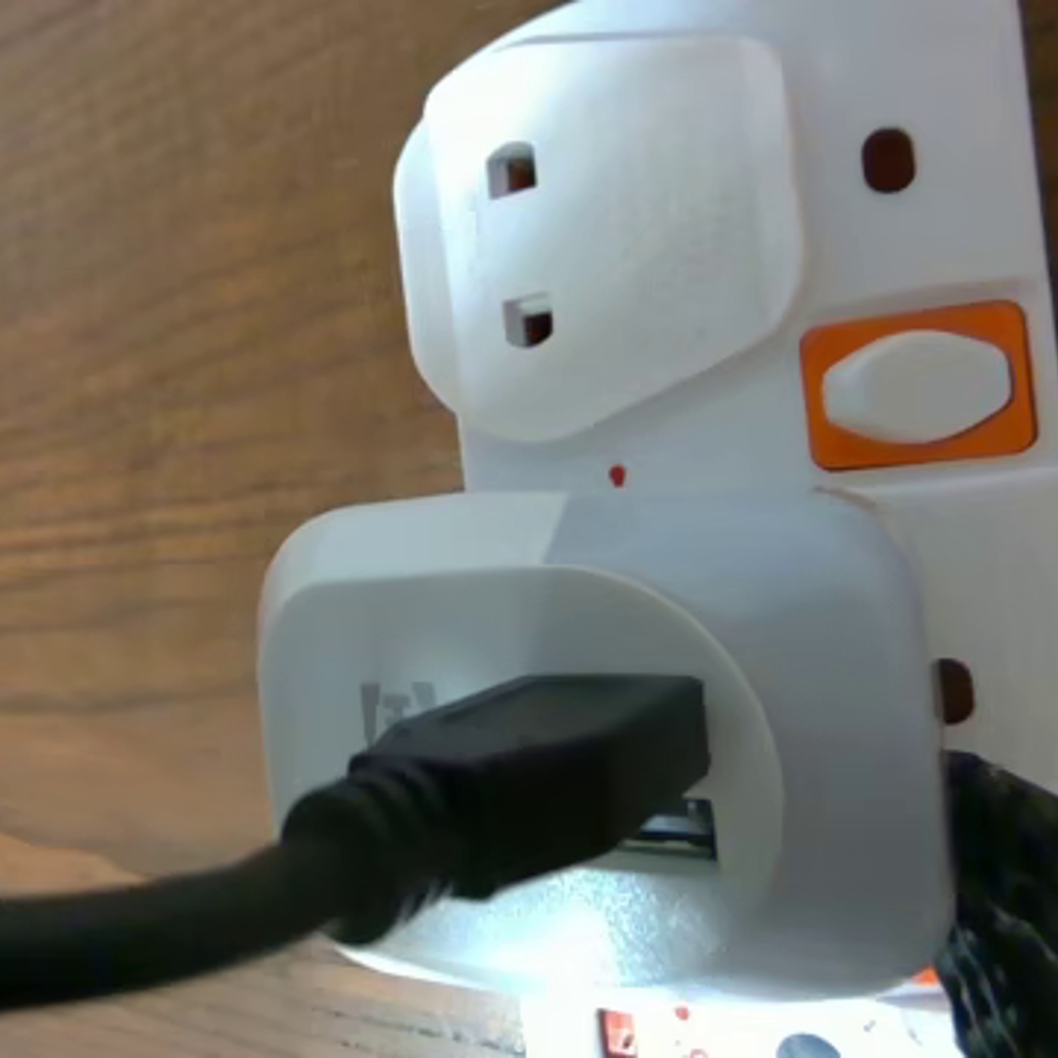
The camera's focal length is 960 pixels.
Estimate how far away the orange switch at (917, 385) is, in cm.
10.0
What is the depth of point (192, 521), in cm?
18.3
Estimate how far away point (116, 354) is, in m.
0.191
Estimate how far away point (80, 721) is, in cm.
20.3
